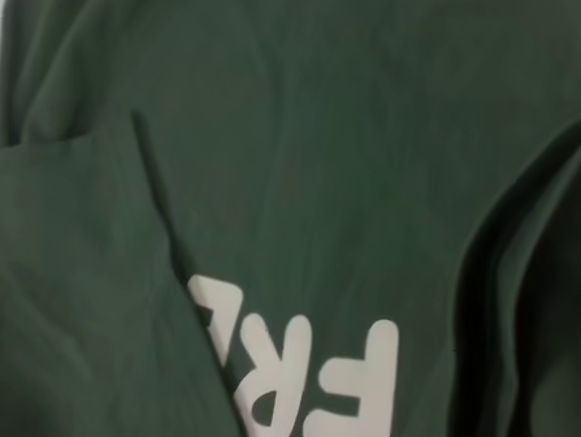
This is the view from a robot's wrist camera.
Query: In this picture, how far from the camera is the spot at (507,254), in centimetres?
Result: Around 25.7 centimetres.
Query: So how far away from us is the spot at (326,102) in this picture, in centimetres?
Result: Around 31.9 centimetres.
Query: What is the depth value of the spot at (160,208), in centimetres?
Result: Around 36.0 centimetres.
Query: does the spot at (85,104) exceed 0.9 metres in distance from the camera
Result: No.
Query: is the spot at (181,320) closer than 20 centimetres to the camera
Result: No.
